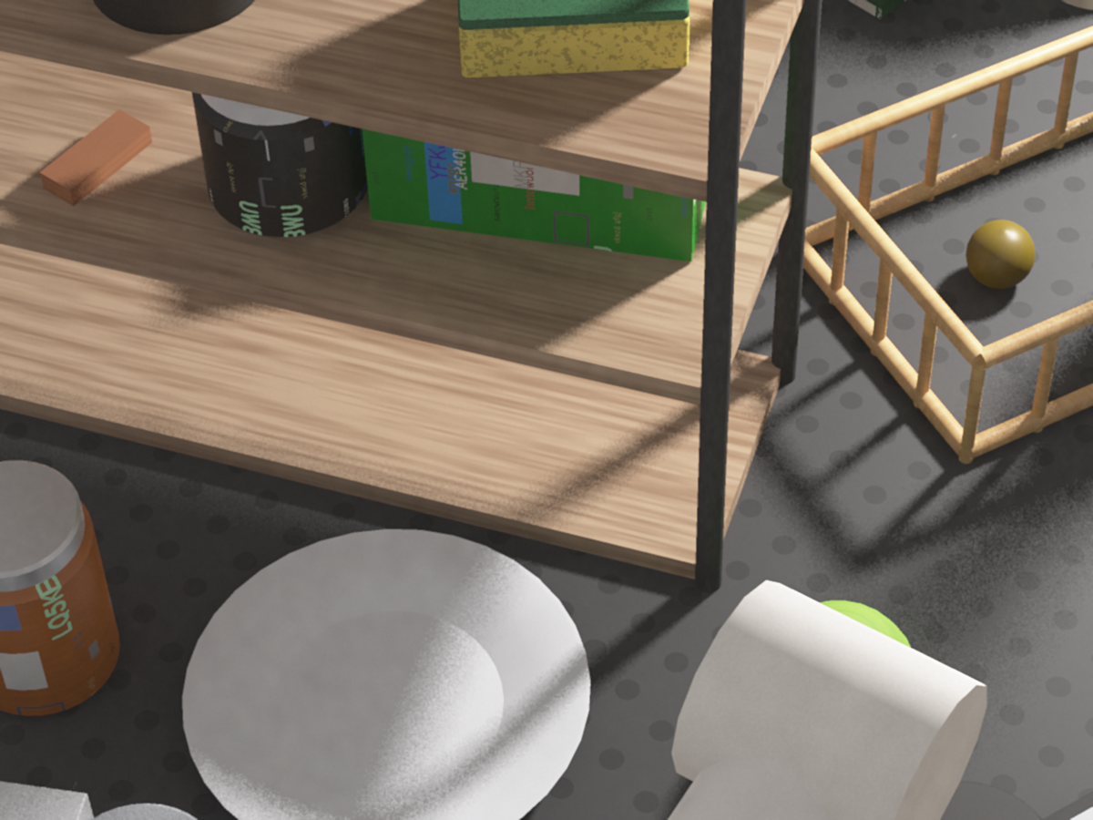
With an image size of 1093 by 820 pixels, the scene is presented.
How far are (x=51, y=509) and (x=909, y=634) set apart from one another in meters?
0.45

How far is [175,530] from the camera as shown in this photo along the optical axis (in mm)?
1500

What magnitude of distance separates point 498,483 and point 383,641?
0.12 metres

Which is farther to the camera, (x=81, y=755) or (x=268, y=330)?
(x=268, y=330)

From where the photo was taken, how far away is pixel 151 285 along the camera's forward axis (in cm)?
160.3

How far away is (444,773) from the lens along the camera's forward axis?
1389mm

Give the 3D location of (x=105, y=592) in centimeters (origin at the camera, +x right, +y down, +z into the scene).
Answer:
(-22.5, 9.3, 140.2)

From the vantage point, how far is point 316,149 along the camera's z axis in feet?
4.53

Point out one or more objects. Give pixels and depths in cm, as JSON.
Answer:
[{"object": "ball", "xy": [1000, 254], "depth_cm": 157.5}, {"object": "block", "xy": [96, 158], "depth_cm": 145.2}]

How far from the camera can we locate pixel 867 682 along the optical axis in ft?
2.73

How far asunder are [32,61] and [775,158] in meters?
0.46

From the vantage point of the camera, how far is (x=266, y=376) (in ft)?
5.10

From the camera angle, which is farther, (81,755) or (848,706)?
(81,755)

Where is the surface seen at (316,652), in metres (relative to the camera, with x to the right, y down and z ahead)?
(-0.120, 0.127, 1.440)

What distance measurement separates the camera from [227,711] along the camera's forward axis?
140.7 cm

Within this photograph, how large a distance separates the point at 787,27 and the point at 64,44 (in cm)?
34.6

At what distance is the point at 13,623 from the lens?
135.5 cm

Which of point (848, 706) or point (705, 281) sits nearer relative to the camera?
point (848, 706)
